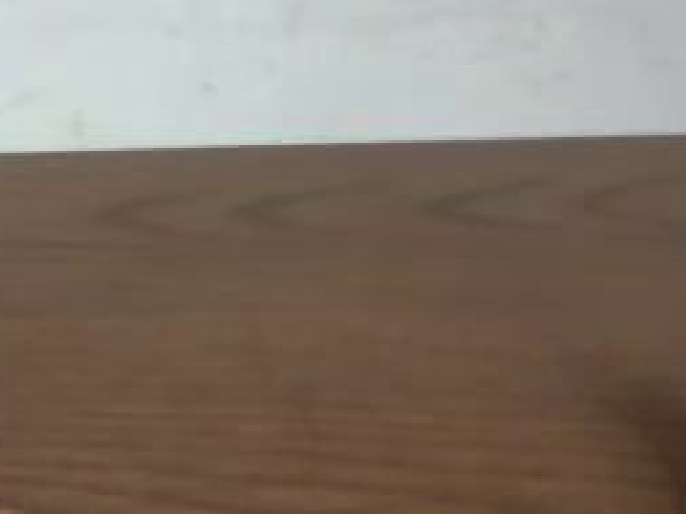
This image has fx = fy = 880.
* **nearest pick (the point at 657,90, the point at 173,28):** The point at 173,28
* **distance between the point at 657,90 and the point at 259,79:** 27.0 cm
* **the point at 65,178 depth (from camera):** 55.9 cm
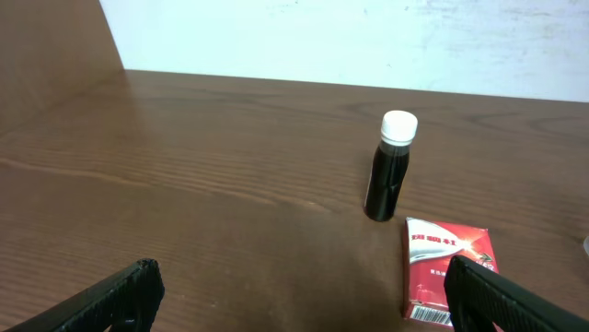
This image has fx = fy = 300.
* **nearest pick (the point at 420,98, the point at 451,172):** The point at 451,172
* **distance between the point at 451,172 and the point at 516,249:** 11.7 cm
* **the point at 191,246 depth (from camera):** 29.3 cm
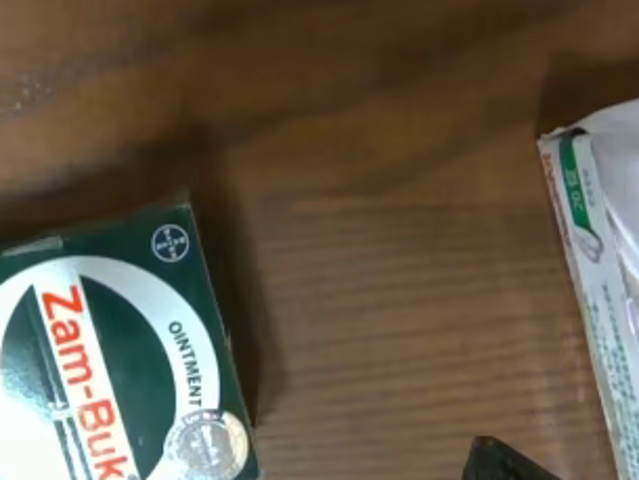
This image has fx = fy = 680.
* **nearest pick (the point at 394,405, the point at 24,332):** The point at 24,332
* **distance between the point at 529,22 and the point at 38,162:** 11.9 cm
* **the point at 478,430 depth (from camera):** 18.1 cm
